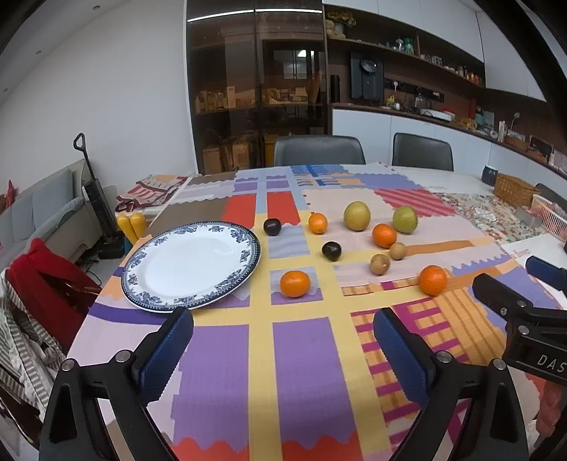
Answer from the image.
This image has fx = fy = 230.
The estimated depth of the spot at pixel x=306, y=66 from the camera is 125.5 cm.
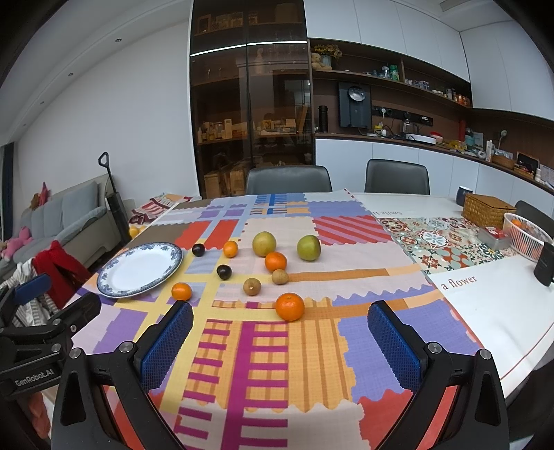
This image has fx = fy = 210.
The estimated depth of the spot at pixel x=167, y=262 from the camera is 41.9 cm.
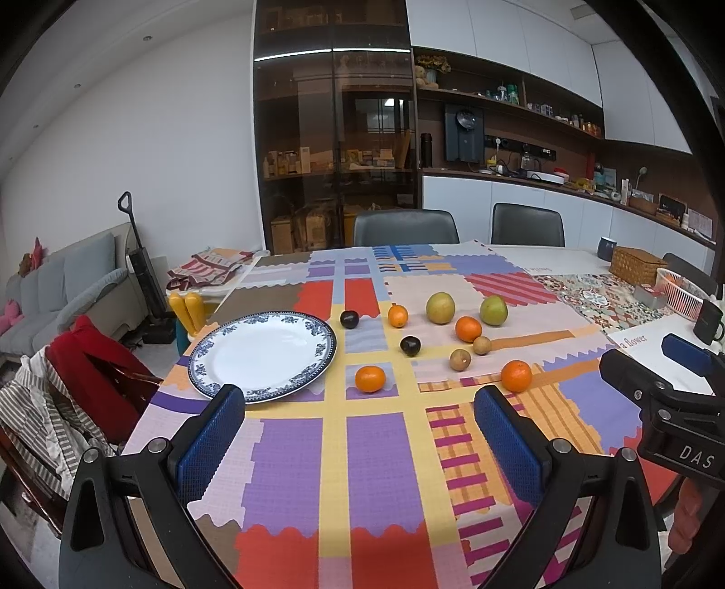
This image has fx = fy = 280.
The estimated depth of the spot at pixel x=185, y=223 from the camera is 160.2 cm.
